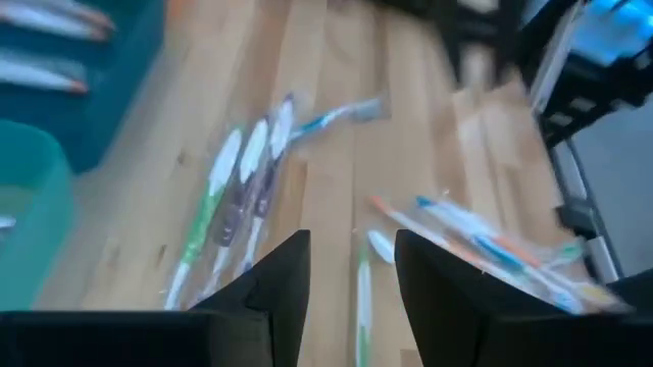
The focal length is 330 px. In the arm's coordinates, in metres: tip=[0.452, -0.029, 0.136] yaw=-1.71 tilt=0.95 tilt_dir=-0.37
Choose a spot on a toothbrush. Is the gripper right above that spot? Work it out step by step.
Toothbrush: pixel (228, 156)
Going straight down, the gripper lands at: (279, 322)
Error right in the picture ≈ -0.052 m
Error up in the picture ≈ 0.115 m
Picture right, in the arm's axes = (cos(yaw), sin(yaw)) = (cos(-1.71), sin(-1.71)) = (-0.139, -0.990)
Picture up, in the arm's axes = (-sin(yaw), cos(yaw)) = (0.990, -0.139)
Move = error right * picture right + error up * picture up = -0.052 * (-0.139, -0.990) + 0.115 * (0.990, -0.139) = (0.121, 0.035) m
New position = tip + move = (0.452, -0.029) + (0.121, 0.035) = (0.573, 0.006) m
Length of the move = sqrt(0.121^2 + 0.035^2) = 0.126 m
Lined up (within 0.02 m)? 0.126 >= 0.02, so no
